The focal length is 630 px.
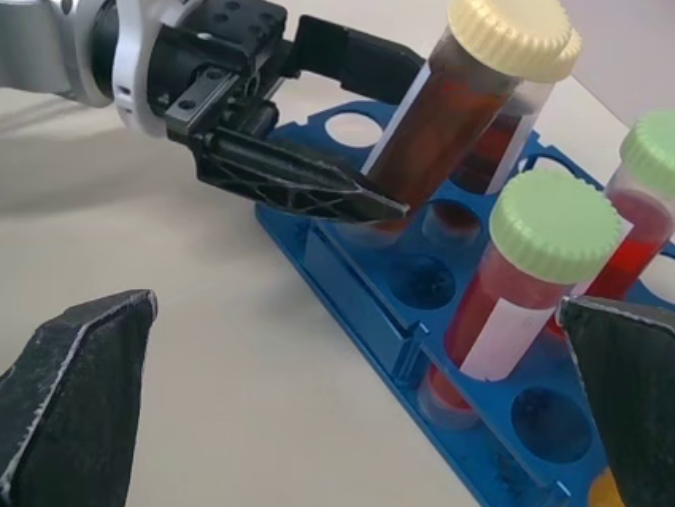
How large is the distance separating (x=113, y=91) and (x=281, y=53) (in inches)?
2.80

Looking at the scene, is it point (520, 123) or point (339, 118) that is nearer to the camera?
point (520, 123)

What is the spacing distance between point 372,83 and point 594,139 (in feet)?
0.562

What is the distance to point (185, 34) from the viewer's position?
226 mm

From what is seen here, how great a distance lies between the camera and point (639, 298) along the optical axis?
25.2 cm

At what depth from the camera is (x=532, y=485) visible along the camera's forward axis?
0.717ft

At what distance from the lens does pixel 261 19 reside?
0.243 m

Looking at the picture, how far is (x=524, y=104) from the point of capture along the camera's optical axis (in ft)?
0.771

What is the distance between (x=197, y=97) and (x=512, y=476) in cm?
17.6

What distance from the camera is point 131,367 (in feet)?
0.289

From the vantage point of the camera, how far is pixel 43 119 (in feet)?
1.077

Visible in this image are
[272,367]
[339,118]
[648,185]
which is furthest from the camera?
[339,118]

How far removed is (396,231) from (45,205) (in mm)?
169

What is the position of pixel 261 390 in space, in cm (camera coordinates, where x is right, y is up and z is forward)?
(-3.1, -5.5, 25.4)

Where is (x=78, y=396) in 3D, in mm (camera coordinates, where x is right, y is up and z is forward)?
(-29, -16, 69)

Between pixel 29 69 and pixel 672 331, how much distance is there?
0.821 ft

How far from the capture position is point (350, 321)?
0.869 feet

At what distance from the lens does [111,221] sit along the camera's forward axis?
293 millimetres

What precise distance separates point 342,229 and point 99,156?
14.4 cm

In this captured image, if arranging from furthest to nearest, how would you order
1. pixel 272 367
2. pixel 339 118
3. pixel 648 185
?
pixel 339 118 → pixel 272 367 → pixel 648 185

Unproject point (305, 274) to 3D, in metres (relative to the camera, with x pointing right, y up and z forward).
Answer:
(-0.014, -0.009, 0.282)

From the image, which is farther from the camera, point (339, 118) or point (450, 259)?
point (339, 118)
